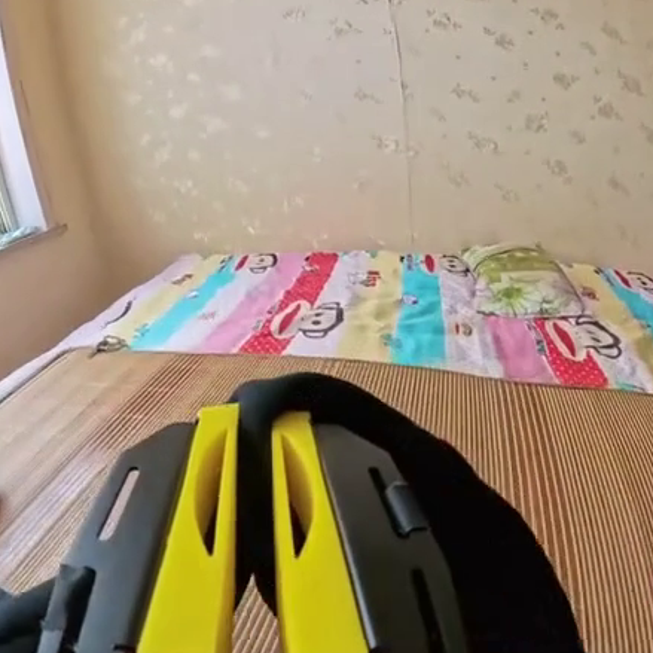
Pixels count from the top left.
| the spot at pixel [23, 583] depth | 0.36 m. |
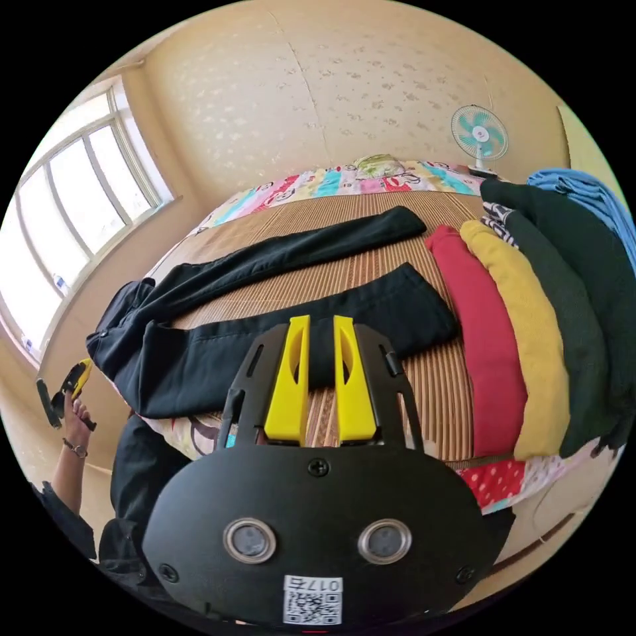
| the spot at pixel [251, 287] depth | 0.40 m. |
